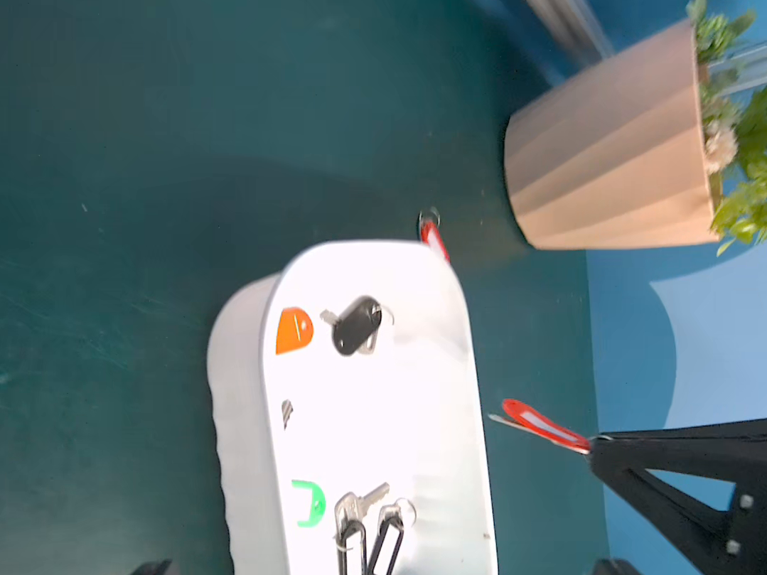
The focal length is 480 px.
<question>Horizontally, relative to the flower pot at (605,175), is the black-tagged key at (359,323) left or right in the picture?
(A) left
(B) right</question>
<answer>A</answer>
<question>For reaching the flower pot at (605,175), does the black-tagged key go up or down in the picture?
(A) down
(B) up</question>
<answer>B</answer>
